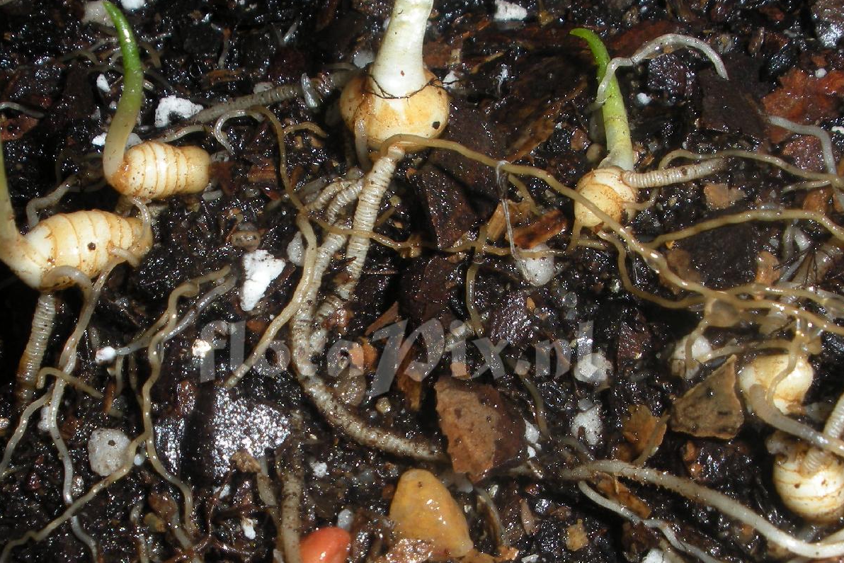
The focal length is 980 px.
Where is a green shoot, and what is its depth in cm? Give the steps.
Position in the image: (125, 93)
Edges: (117, 172), (122, 12)
Apparent size = sqrt((122 - 117)^2 + (172 - 12)^2) = 160 px
Real size ≈ 1.0 cm
Distance = focal length * real size / apparent size = 980 * 1.0 / 160 = 6.1 cm
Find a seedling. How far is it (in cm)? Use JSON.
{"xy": [53, 234], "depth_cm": 6.5}
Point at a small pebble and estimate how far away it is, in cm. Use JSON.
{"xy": [428, 513], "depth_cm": 6.4}
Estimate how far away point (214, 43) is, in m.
0.080
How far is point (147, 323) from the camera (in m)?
0.069
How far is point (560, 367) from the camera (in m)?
0.069
